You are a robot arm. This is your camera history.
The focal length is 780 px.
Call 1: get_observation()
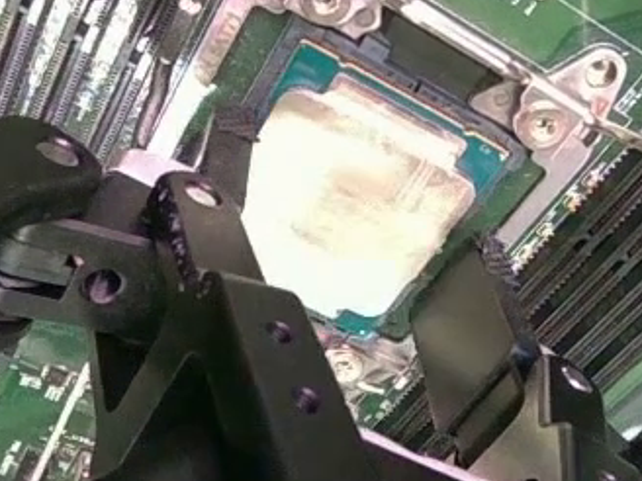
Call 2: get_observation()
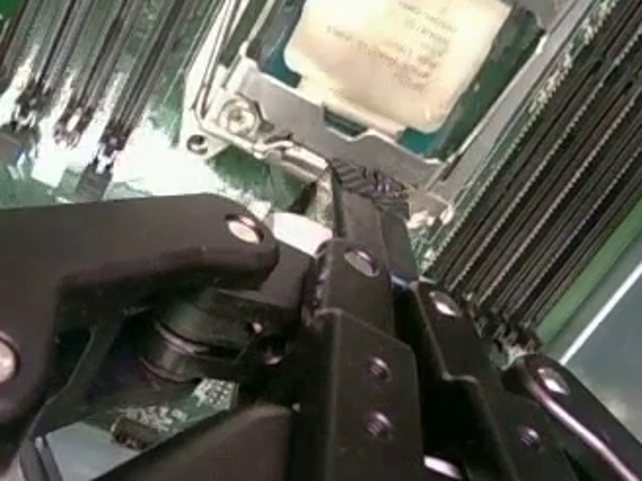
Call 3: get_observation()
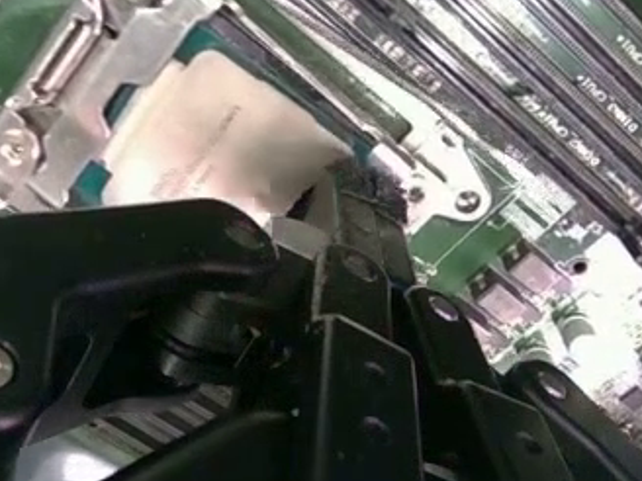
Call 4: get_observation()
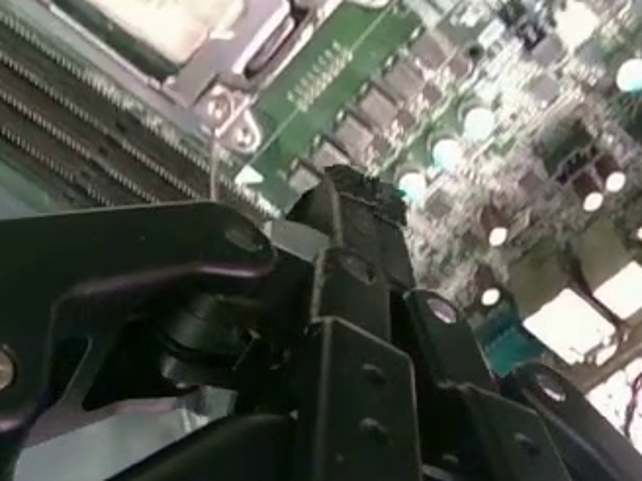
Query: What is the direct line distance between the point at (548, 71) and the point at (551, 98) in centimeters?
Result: 0.8
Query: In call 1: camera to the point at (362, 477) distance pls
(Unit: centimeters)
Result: 7.1
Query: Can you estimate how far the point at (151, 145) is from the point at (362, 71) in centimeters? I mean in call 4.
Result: 6.6
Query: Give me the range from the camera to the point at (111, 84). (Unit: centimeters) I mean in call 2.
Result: 18.4
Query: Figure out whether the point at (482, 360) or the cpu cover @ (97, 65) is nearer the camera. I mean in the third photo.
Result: point at (482, 360)
